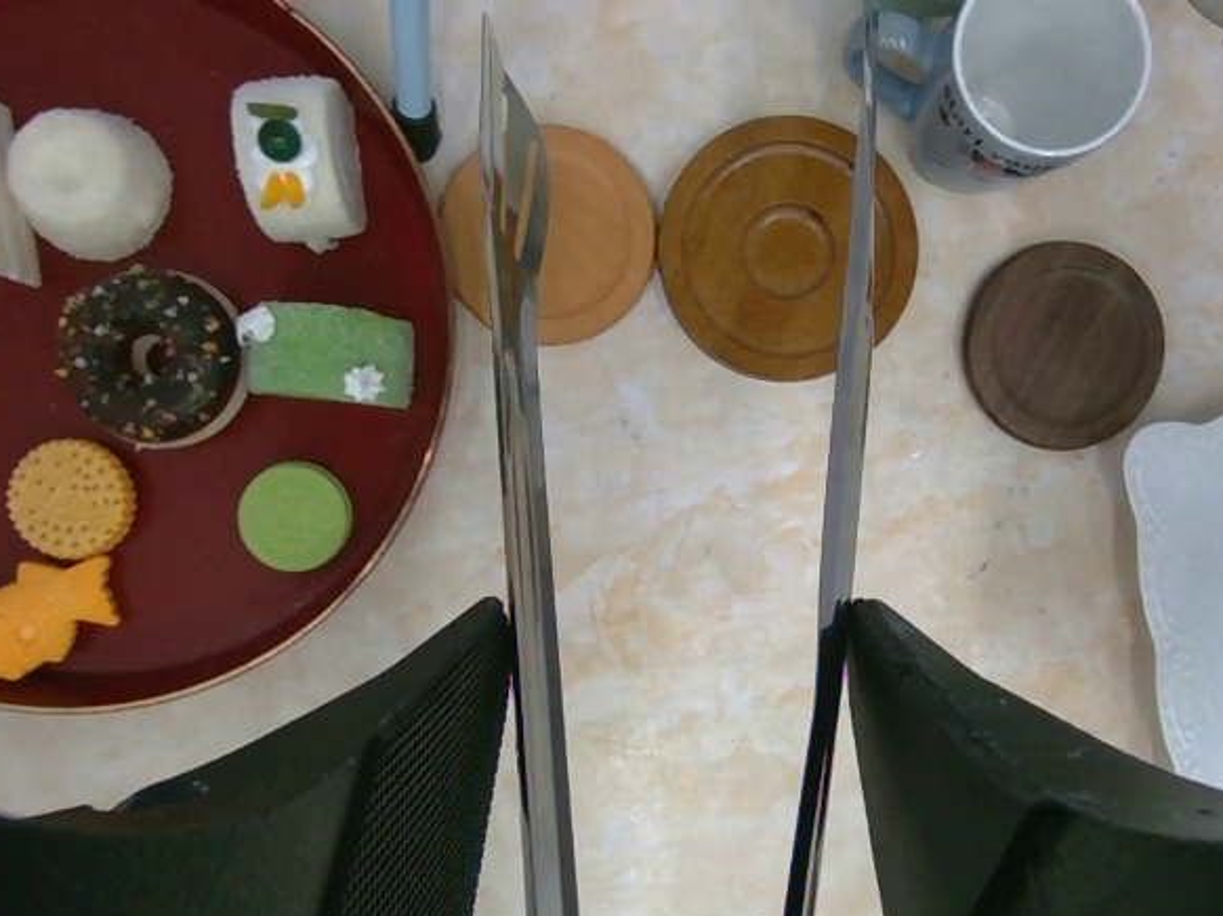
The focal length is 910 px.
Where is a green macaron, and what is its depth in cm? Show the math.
Location: (295, 515)
Edge pixels: (238, 517), (351, 517)
Size in the image = 351 - 238 = 113 px
True size ≈ 4.6 cm
Distance = focal length · true size / size in the image = 910 · 4.6 / 113 = 37.0 cm
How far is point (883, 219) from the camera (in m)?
0.38
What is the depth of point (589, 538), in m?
0.39
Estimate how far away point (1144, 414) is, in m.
0.40
